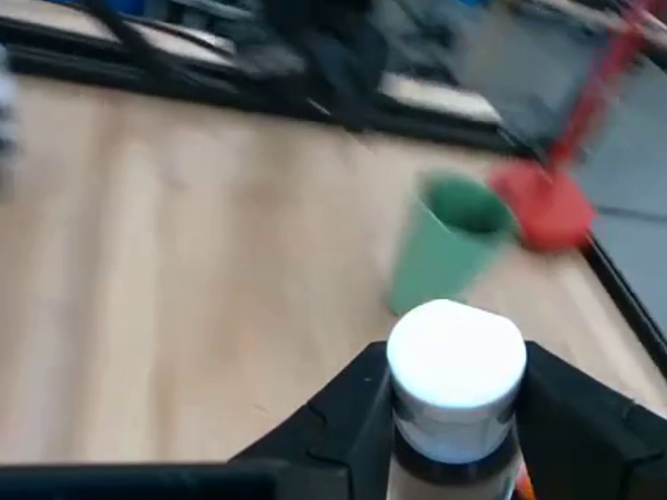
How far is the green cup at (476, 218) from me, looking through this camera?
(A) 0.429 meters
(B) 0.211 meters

A

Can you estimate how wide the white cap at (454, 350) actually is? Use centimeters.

2.3 centimeters

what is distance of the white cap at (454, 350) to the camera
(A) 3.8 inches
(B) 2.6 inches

A

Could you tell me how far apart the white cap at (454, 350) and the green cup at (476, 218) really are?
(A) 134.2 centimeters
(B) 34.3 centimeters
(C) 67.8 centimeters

B

